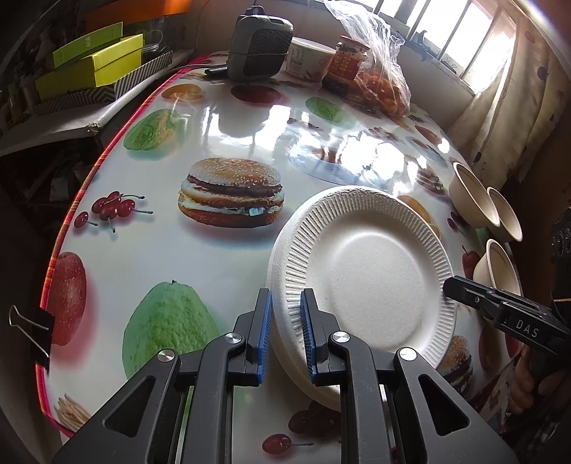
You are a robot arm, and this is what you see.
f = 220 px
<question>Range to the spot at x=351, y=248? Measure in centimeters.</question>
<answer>Somewhere near 16.1 cm.</answer>
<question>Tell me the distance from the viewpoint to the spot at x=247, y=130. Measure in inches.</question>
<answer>It's roughly 9.3 in from the lens.</answer>
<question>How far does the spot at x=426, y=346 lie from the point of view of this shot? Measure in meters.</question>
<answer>Approximately 0.130 m.</answer>
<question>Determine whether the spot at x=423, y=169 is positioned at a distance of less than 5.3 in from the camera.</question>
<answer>no</answer>
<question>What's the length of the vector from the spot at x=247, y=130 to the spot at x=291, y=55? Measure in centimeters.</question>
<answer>Somewhere around 29.3 cm.</answer>
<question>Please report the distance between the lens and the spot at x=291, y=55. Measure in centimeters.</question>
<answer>Roughly 34.6 cm from the viewpoint.</answer>
